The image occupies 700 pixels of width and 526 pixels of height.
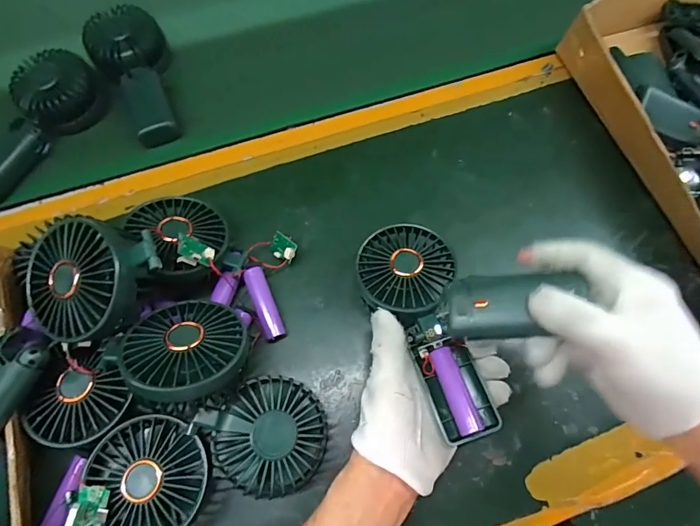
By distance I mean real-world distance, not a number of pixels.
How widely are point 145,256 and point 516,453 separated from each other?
0.331m

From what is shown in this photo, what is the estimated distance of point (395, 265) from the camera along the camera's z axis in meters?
0.350

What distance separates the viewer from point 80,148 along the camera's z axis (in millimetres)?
473

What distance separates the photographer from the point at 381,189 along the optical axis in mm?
426

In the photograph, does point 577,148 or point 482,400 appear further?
point 577,148

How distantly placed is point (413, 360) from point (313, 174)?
21.6 centimetres

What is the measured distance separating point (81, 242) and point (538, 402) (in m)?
0.388

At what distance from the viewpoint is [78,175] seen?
18.89 inches

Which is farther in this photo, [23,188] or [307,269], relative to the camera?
[23,188]

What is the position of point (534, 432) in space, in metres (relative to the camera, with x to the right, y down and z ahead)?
(0.157, 0.145, 0.348)

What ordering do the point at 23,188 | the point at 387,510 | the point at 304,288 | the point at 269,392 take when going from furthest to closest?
the point at 23,188 → the point at 304,288 → the point at 269,392 → the point at 387,510

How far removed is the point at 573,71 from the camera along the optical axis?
1.557ft

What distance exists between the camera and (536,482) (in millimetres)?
335

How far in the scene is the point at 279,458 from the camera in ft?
0.963

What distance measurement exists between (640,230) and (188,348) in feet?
1.441

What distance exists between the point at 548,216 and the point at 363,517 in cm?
33.1

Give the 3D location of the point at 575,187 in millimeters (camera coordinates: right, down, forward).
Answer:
(241, -80, 436)

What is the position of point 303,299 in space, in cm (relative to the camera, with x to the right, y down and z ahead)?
(-4.5, 3.4, 38.8)

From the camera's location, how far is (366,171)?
432mm

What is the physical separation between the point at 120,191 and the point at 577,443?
49.2 centimetres

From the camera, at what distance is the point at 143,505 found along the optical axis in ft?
0.941

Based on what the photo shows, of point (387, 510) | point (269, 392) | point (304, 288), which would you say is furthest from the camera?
point (304, 288)

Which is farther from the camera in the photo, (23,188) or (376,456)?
(23,188)
